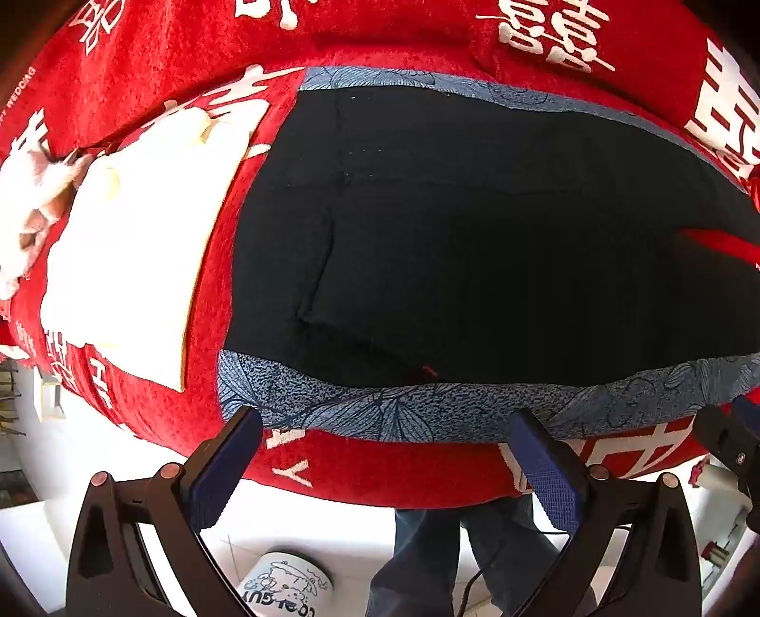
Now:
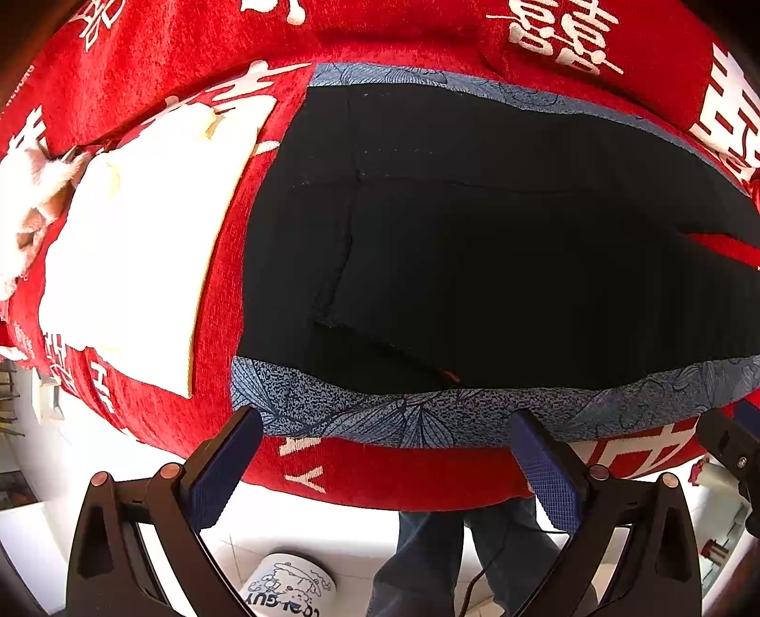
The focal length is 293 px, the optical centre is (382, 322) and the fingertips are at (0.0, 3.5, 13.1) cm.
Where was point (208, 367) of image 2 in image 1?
[199, 362]
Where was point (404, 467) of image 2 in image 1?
[385, 461]
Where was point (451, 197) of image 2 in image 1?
[435, 196]
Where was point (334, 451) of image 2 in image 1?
[318, 444]
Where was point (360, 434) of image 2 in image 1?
[339, 426]
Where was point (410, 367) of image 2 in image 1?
[391, 362]
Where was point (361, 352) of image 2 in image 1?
[340, 346]
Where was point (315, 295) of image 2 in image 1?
[297, 293]
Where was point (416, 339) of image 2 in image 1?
[394, 334]
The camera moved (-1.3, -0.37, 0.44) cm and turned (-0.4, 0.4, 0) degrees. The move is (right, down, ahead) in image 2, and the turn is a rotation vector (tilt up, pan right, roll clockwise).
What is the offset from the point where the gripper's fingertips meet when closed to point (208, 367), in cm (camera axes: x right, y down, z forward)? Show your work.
Match in image 1: (199, 362)
Lens distortion: too large to triangulate
Depth ~ 18.3 cm
Right of the camera ~ -12.5 cm
Down from the camera ~ 3.2 cm
From the fingertips = (right, down, depth) - fingertips = (-12.5, 3.2, 18.3) - (0.0, 3.5, 13.1) = (-12.5, -0.3, 5.2) cm
Between the fingers? no
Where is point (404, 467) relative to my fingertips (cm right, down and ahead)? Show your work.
Match in image 1: (385, 461)
Lens distortion: small
Without the rotation = (385, 461) rotated by (0.4, -0.4, 0) degrees = (383, 458)
Disparity in x = 383 - 404 = -21 px
Pixels from centre = 383 - 382 = 1 px
Depth = (focal length * move right - pixels from centre * move ahead) / disparity = (293 * (-1.3) - 1 * 0.44) / (-21) = (-380.9 - 0.44) / (-21) = -381.34 / (-21) = 18.2 cm
Right of the camera ~ 1.5 cm
Down from the camera ~ 9.9 cm
From the fingertips = (right, down, depth) - fingertips = (1.5, 9.9, 18.2) - (0.0, 3.5, 13.1) = (1.5, 6.4, 5.1) cm
Between the fingers? no
